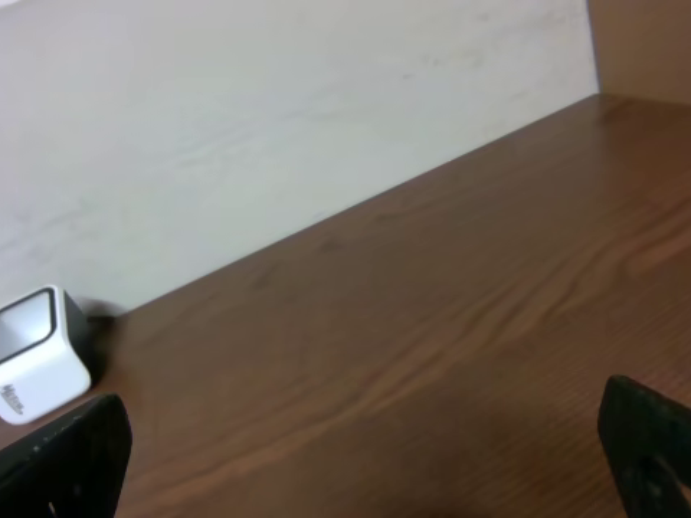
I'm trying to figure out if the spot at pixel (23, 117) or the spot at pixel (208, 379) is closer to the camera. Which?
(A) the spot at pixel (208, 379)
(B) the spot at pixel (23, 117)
(A)
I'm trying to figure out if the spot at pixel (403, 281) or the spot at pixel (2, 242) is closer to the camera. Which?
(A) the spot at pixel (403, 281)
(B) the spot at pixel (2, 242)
(A)
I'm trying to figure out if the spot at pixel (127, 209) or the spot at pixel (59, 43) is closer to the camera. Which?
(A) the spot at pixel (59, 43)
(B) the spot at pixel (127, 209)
(A)
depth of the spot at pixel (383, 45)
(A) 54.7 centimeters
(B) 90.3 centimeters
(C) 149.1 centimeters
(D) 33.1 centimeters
(A)
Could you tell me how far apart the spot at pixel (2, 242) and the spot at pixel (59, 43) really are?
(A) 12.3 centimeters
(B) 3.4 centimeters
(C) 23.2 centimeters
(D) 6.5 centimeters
(C)
